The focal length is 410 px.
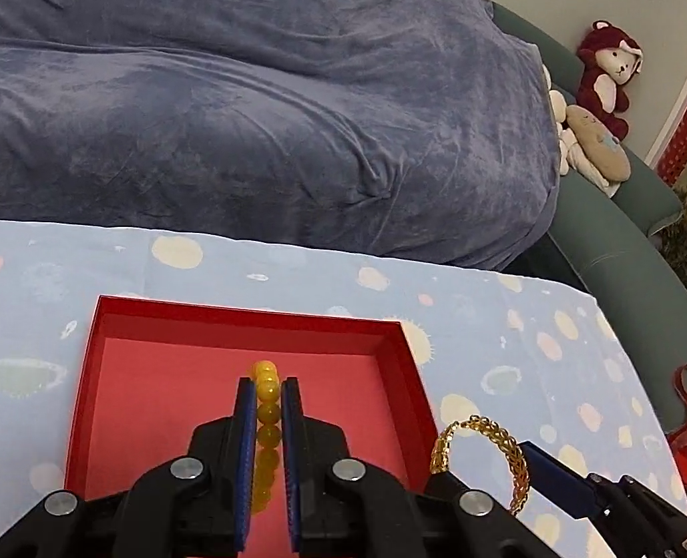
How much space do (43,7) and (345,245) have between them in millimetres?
1095

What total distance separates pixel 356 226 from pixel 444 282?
18.77 inches

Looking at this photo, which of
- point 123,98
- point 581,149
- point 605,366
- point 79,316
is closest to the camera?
point 79,316

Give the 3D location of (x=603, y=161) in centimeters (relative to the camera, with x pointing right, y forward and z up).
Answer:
(117.5, 150.5, 50.5)

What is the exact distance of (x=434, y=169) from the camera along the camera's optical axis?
944mm

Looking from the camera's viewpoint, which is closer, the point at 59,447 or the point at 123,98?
the point at 59,447

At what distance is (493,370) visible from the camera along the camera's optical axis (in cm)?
42.2

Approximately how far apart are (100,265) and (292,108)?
24.68 inches

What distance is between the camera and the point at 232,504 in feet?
0.216

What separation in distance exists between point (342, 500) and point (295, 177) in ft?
2.610

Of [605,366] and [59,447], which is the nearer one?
[59,447]

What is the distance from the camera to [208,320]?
0.948 ft

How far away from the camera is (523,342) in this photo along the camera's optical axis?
1.567ft

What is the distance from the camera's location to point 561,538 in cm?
29.4

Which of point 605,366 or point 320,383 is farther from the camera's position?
point 605,366

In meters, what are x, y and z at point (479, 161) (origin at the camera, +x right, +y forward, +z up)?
(0.371, 1.029, 0.307)

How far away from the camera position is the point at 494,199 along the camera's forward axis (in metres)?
1.048

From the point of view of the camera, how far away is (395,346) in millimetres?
340

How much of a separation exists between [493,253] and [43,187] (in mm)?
1163

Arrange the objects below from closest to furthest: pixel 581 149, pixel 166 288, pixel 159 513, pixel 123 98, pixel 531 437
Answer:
1. pixel 159 513
2. pixel 166 288
3. pixel 531 437
4. pixel 123 98
5. pixel 581 149

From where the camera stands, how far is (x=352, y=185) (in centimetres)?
88.3

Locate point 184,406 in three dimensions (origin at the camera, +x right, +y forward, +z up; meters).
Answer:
(-0.111, 0.267, -0.092)

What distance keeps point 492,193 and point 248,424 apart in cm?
107.2
